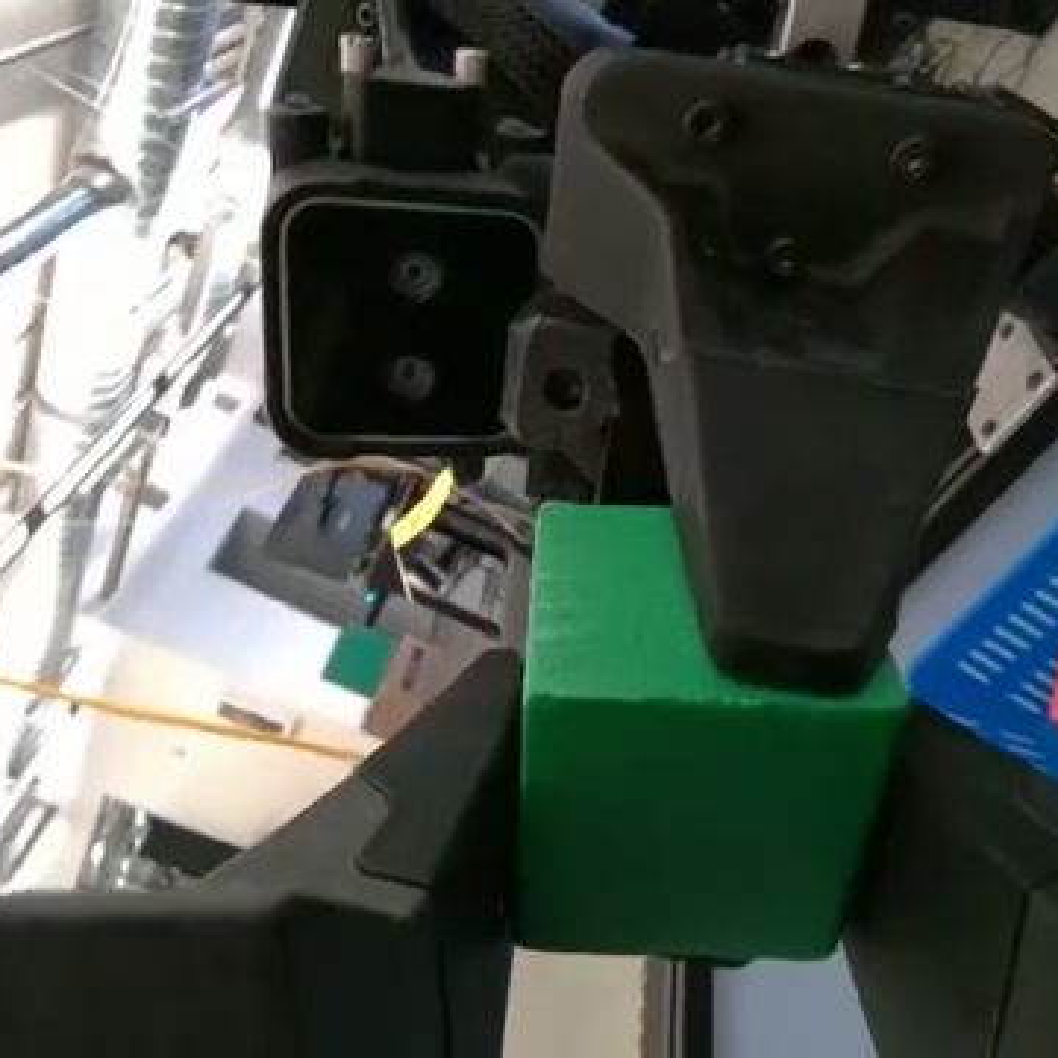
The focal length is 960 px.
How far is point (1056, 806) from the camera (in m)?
0.068
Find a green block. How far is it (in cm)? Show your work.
Pixel: (574, 853)
Edge pixels: (524, 725), (894, 749)
Size in the image = √((894 - 524)² + (749 - 725)²) = 371 px
True size ≈ 3.0 cm
Depth = focal length × true size / size in the image = 960 × 3.0 / 371 = 7.8 cm
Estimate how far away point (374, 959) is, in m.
0.049
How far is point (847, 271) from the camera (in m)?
0.121
